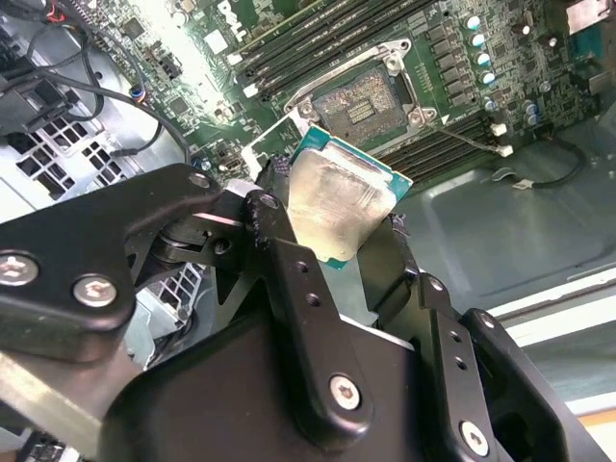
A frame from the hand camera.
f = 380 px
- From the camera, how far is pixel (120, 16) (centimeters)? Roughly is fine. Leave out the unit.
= 26
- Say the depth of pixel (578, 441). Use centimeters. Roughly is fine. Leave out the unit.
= 8
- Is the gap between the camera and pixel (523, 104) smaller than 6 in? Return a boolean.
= false
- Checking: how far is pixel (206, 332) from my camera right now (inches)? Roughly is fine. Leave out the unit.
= 14
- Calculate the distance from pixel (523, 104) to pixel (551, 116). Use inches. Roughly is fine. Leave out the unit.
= 1
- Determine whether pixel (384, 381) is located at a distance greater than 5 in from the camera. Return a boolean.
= false
